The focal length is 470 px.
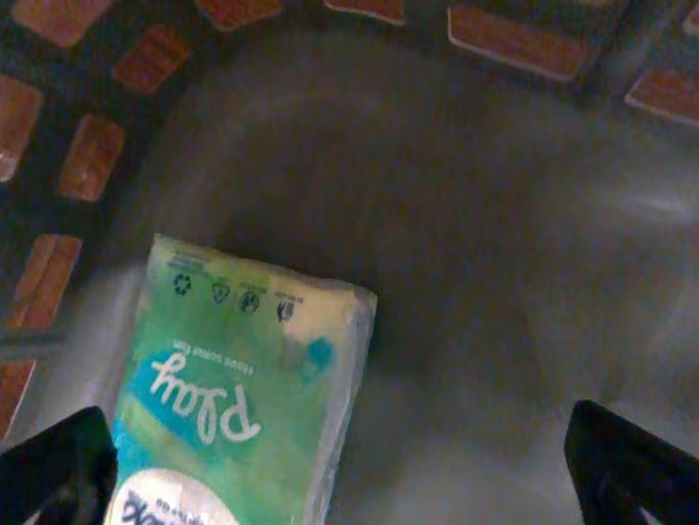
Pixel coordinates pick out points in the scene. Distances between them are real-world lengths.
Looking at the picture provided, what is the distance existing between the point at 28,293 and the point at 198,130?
63 mm

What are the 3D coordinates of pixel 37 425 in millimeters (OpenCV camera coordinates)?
(-88, 46, 131)

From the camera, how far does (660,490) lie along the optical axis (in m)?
0.069

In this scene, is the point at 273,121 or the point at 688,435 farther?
the point at 273,121

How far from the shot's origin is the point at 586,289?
4.21 inches

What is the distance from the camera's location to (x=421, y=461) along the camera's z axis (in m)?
0.117

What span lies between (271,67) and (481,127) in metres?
0.059

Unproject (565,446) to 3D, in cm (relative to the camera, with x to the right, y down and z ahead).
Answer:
(4.4, 3.8, 9.7)

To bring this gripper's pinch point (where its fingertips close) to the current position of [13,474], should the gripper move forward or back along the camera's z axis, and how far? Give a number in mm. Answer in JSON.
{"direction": "back", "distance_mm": 28}

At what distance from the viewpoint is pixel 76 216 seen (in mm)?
127

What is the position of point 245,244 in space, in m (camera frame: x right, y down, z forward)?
(-0.029, -0.005, 0.131)

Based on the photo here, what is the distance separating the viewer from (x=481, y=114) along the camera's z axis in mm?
114

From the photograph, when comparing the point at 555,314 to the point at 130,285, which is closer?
the point at 555,314

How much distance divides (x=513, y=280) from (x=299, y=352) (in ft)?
0.173

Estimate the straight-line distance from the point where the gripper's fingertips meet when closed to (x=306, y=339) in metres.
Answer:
0.022

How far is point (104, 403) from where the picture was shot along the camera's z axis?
0.445 feet

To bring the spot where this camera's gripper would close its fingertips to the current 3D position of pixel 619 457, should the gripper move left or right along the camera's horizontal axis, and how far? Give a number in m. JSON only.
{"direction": "right", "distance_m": 0.047}

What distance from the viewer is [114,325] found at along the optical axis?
137 millimetres

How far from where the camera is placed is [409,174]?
0.392ft

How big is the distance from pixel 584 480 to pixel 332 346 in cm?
5.6

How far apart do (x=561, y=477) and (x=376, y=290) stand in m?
0.060

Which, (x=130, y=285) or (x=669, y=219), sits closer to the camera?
(x=669, y=219)

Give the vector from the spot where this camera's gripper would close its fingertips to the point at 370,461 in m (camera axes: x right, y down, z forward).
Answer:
(0.008, 0.017, 0.025)

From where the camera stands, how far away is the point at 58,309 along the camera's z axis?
0.430 ft

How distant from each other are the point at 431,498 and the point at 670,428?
0.181 feet
